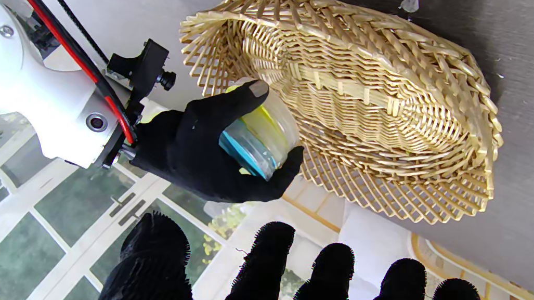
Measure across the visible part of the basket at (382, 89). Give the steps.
Real size ~ 24.7 cm
Opposite edges: (187, 20), (491, 165)
Apparent size = sqrt((491 - 187)**2 + (165 - 20)**2) = 337 px
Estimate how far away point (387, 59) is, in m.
0.150
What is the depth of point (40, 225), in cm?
66.6
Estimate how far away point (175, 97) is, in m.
0.722
